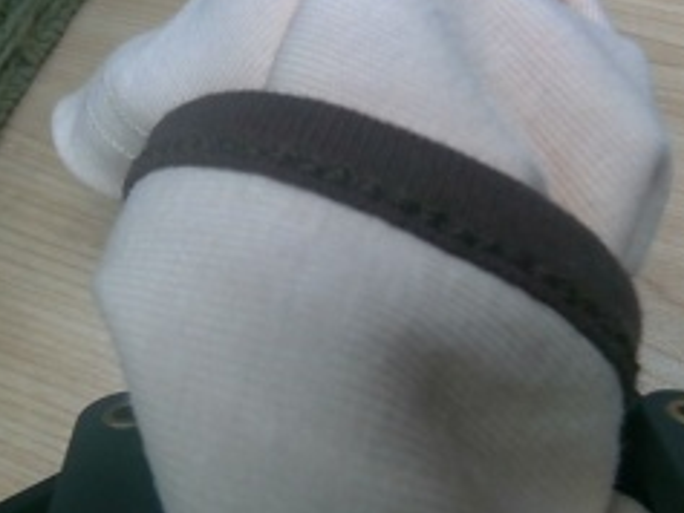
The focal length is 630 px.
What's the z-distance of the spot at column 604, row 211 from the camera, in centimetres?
6.7 centimetres
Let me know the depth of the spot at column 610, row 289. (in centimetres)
6.1 centimetres
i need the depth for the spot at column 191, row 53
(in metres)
0.069 metres
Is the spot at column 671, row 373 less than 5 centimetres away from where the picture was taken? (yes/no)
no
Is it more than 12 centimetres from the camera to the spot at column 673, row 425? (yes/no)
no
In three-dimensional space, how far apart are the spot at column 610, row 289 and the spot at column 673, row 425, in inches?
1.1 inches
